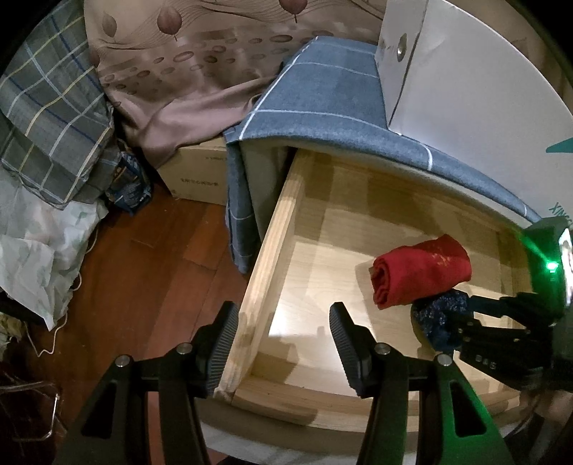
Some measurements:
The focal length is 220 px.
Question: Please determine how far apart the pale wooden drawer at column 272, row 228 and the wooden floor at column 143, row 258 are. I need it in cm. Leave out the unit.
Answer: 62

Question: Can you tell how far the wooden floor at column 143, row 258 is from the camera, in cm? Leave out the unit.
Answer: 61

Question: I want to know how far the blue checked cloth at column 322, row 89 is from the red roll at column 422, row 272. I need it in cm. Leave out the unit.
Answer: 20

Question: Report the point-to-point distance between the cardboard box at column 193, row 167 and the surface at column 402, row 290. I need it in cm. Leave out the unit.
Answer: 54

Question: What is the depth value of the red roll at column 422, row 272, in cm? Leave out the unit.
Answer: 19

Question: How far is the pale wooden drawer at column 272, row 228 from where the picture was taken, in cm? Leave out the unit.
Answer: 18

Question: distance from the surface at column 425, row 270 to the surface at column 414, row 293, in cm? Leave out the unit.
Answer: 3

